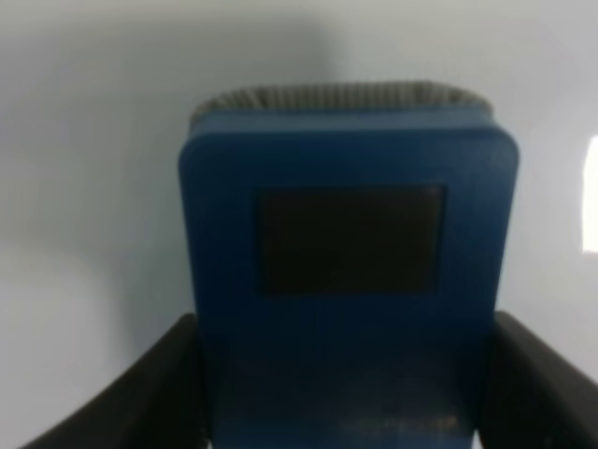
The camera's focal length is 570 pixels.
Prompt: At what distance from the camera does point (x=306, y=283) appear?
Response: around 9.6 centimeters

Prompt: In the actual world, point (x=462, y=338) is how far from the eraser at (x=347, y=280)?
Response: around 2.4 centimeters

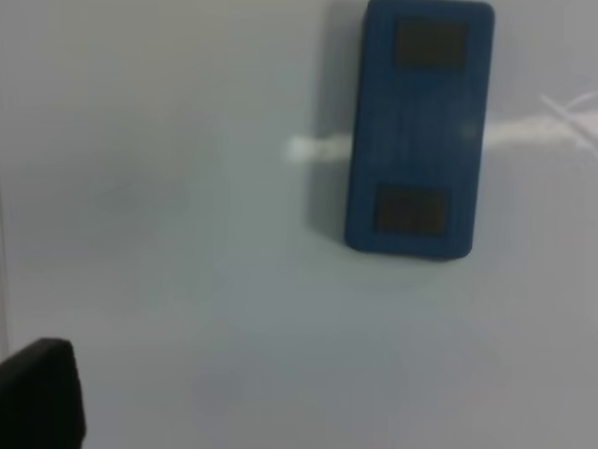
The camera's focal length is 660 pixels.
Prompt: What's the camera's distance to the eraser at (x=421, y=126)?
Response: around 27.9 centimeters

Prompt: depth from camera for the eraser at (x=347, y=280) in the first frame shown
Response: around 9.6 centimeters

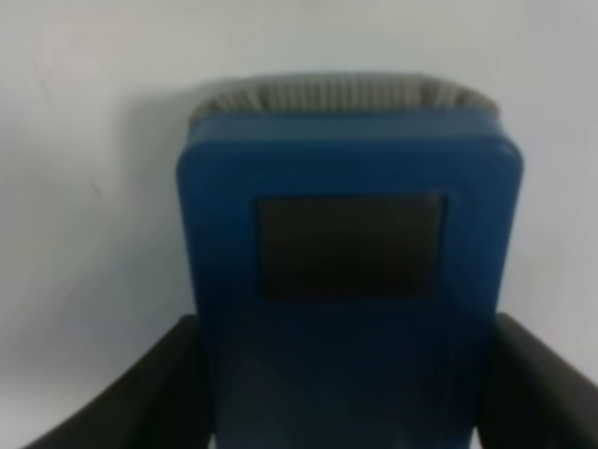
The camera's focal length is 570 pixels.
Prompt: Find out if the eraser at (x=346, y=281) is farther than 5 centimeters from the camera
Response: yes

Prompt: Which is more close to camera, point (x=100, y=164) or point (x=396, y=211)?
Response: point (x=396, y=211)

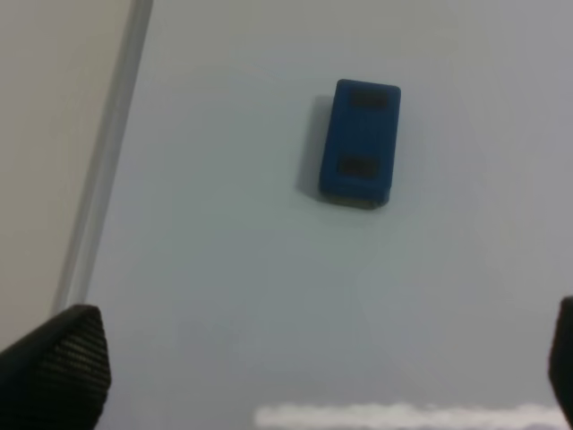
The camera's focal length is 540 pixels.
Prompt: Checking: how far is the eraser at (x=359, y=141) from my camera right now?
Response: around 43.0 centimeters

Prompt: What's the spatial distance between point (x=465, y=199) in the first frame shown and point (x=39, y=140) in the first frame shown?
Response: around 9.7 centimeters

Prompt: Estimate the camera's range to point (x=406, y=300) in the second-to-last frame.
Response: around 9.8 centimeters

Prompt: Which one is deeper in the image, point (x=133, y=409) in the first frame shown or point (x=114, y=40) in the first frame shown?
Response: point (x=114, y=40) in the first frame shown

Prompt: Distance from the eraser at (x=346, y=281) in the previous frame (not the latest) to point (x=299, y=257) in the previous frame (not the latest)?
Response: around 0.9 centimeters

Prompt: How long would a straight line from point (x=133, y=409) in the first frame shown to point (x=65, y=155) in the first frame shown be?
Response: around 7.4 centimeters

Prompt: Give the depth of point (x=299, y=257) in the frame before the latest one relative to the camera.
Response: around 9.5 centimeters

